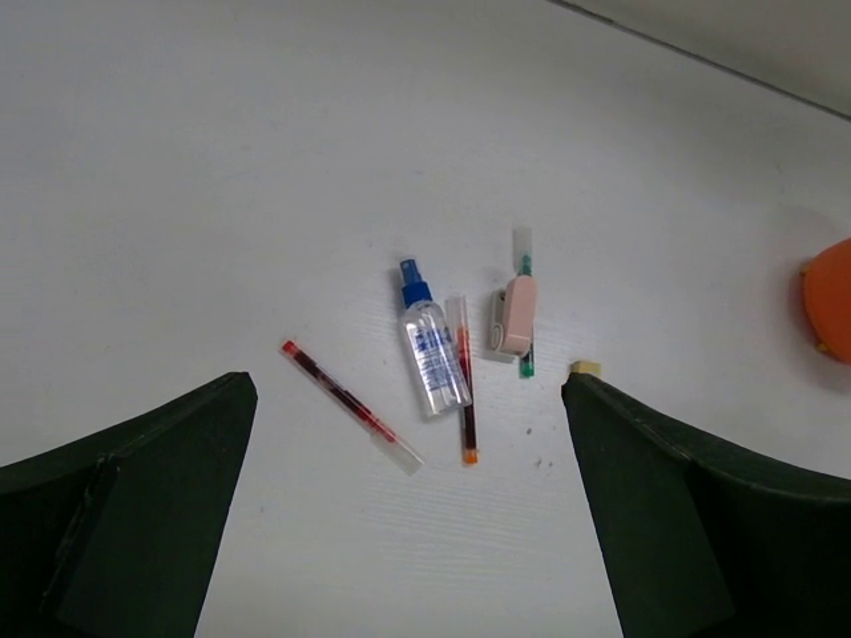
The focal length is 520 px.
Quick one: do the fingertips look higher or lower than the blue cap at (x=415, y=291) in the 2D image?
lower
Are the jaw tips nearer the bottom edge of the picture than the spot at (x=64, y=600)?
no
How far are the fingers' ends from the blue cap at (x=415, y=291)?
27.5 cm
